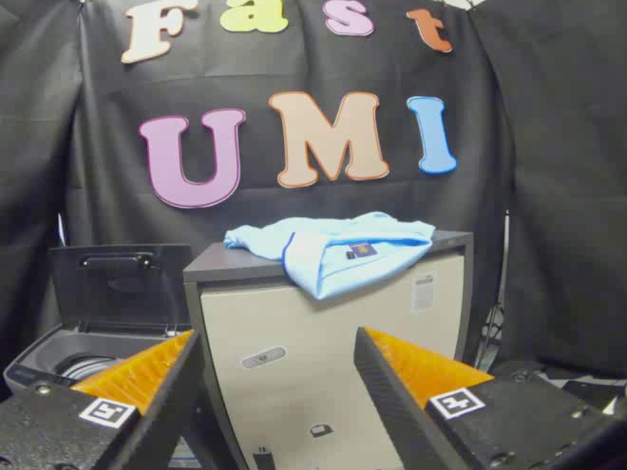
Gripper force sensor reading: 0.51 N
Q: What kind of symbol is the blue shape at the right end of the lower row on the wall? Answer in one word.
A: Letter
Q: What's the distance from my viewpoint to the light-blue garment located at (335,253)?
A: 35.8 cm
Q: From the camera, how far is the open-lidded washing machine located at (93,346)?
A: 51.3 cm
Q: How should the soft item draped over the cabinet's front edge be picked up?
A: Pinch a fold and lift gently
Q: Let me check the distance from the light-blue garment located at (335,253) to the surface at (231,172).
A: 55.0 cm
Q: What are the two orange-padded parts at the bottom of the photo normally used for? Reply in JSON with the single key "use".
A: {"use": "gripping objects"}
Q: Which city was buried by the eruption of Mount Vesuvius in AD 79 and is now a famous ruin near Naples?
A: Pompeii
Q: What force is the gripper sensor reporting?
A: 0.51 N
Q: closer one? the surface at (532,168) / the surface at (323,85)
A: the surface at (323,85)
